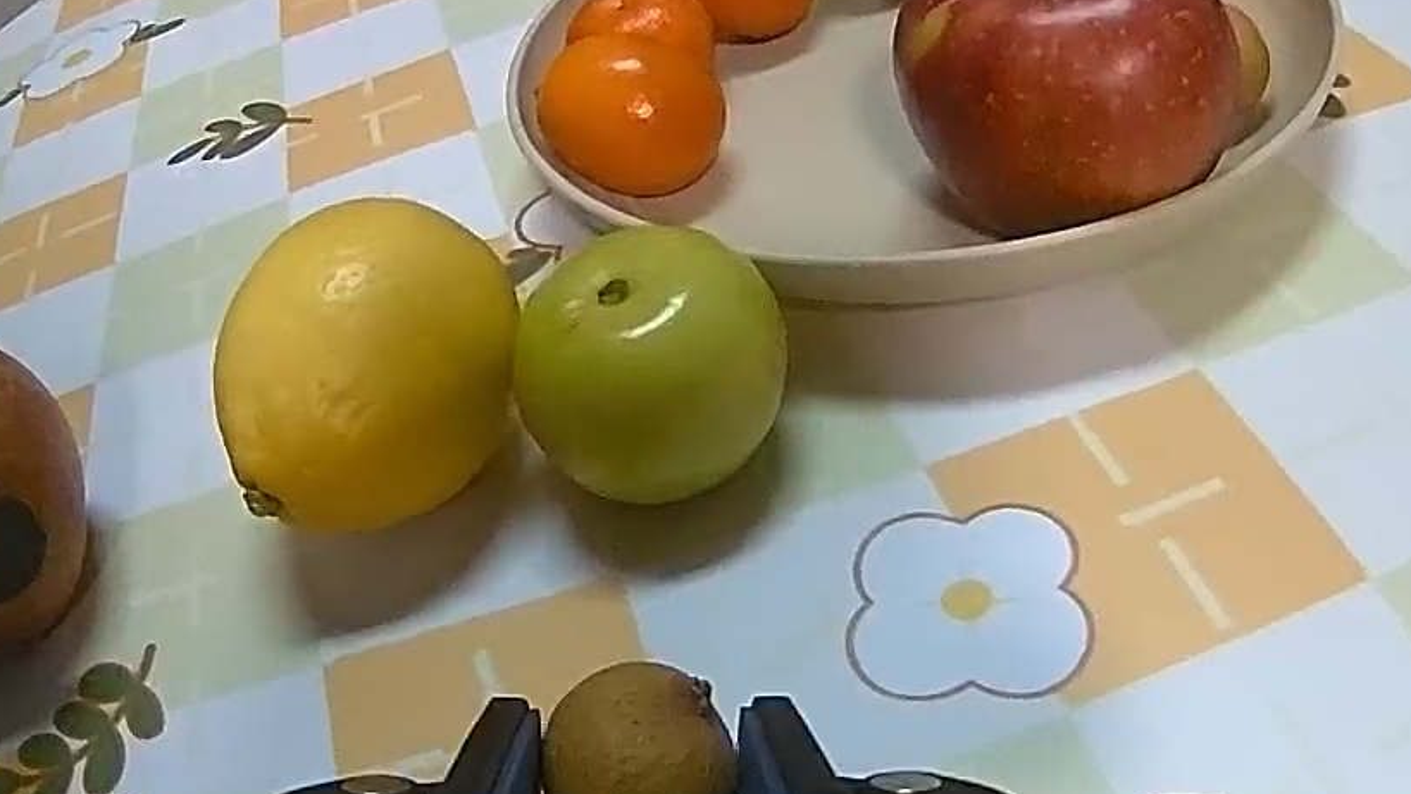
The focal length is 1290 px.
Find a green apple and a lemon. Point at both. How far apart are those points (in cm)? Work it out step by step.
Green apple: at (652, 352), depth ≈ 20.5 cm
Lemon: at (364, 343), depth ≈ 21.1 cm
Difference across the image ≈ 4.8 cm
Depth difference = 21.1 − 20.5 = 0.6 cm
Straight-line distance = √(difference across the image² + depth difference²) = √(4.8² + 0.6²) = 4.8 cm
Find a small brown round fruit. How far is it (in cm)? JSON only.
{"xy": [633, 748], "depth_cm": 13.2}
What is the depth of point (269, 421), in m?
0.211
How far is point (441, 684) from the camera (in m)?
0.215
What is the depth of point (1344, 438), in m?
0.200
